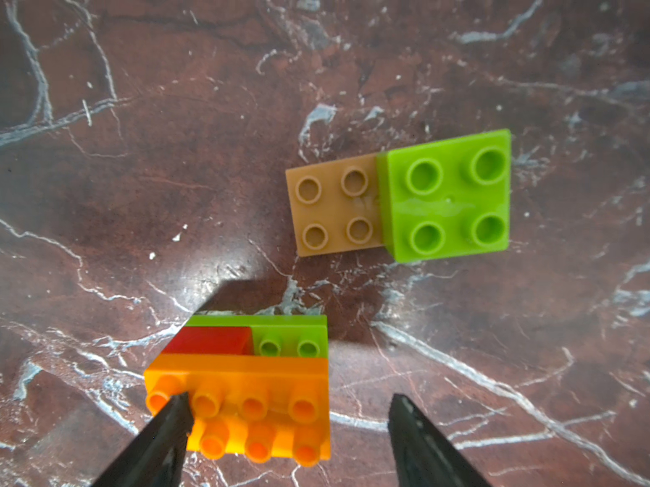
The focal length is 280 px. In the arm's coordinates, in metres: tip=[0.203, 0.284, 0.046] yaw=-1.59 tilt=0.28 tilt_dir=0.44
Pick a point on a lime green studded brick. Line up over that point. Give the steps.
Lime green studded brick: pixel (288, 344)
Spot straight below the gripper: (289, 408)
Offset right in the image ≈ -0.004 m
Offset up in the image ≈ 0.007 m
Image right, in the arm's axes = (cos(yaw), sin(yaw)) = (cos(-1.59), sin(-1.59)) = (-0.019, -1.000)
Image up, in the arm's axes = (-sin(yaw), cos(yaw)) = (1.000, -0.019)
Move = offset right × image right + offset up × image up = -0.004 × (-0.019, -1.000) + 0.007 × (1.000, -0.019) = (0.007, 0.004) m
Target = tip + move = (0.203, 0.284) + (0.007, 0.004) = (0.210, 0.288) m
Distance to move = √(0.007² + 0.004²) = 0.008 m
Already lined up (within 0.02 m)? 0.008 < 0.02, so yes
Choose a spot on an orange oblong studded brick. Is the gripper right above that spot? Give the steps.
Orange oblong studded brick: pixel (240, 393)
Spot straight below the gripper: (289, 408)
Offset right in the image ≈ -0.016 m
Offset up in the image ≈ 0.005 m
Image right, in the arm's axes = (cos(yaw), sin(yaw)) = (cos(-1.59), sin(-1.59)) = (-0.019, -1.000)
Image up, in the arm's axes = (-sin(yaw), cos(yaw)) = (1.000, -0.019)
Move = offset right × image right + offset up × image up = -0.016 × (-0.019, -1.000) + 0.005 × (1.000, -0.019) = (0.005, 0.016) m
Target = tip + move = (0.203, 0.284) + (0.005, 0.016) = (0.208, 0.300) m
Distance to move = √(0.005² + 0.016²) = 0.017 m
Lined up (within 0.02 m)? 0.017 < 0.02, so yes
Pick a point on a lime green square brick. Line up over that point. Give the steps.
Lime green square brick: pixel (450, 196)
Spot straight below the gripper: (289, 408)
Offset right in the image ≈ 0.045 m
Offset up in the image ≈ 0.066 m
Image right, in the arm's axes = (cos(yaw), sin(yaw)) = (cos(-1.59), sin(-1.59)) = (-0.019, -1.000)
Image up, in the arm's axes = (-sin(yaw), cos(yaw)) = (1.000, -0.019)
Move = offset right × image right + offset up × image up = 0.045 × (-0.019, -1.000) + 0.066 × (1.000, -0.019) = (0.065, -0.046) m
Target = tip + move = (0.203, 0.284) + (0.065, -0.046) = (0.268, 0.238) m
Distance to move = √(0.065² + (-0.046)²) = 0.080 m
Already lined up (within 0.02 m)? 0.080 ≥ 0.02, so no
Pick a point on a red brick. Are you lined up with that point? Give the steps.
Red brick: pixel (214, 340)
Spot straight below the gripper: (289, 408)
Offset right in the image ≈ -0.032 m
Offset up in the image ≈ 0.011 m
Image right, in the arm's axes = (cos(yaw), sin(yaw)) = (cos(-1.59), sin(-1.59)) = (-0.019, -1.000)
Image up, in the arm's axes = (-sin(yaw), cos(yaw)) = (1.000, -0.019)
Move = offset right × image right + offset up × image up = -0.032 × (-0.019, -1.000) + 0.011 × (1.000, -0.019) = (0.012, 0.032) m
Target = tip + move = (0.203, 0.284) + (0.012, 0.032) = (0.215, 0.316) m
Distance to move = √(0.012² + 0.032²) = 0.034 m
Lined up (within 0.02 m)? 0.034 ≥ 0.02, so no
